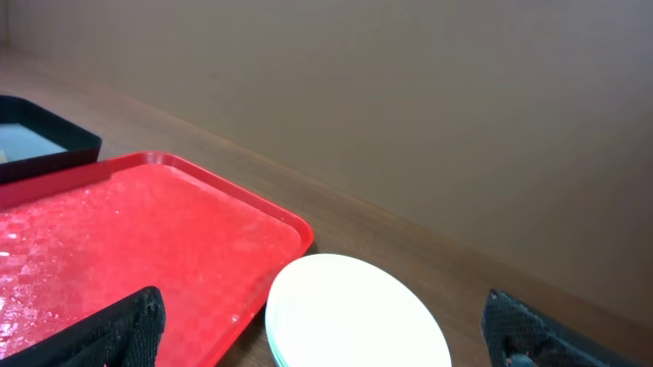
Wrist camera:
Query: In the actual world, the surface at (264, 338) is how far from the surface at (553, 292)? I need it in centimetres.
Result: 51.6 cm
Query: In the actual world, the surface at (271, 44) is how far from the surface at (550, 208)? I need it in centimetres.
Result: 56.1 cm
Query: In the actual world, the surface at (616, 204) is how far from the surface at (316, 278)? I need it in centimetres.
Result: 49.4 cm
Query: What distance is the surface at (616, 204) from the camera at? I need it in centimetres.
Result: 51.2 cm
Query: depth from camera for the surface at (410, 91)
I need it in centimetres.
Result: 55.8 cm
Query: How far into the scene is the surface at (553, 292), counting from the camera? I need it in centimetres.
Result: 55.7 cm
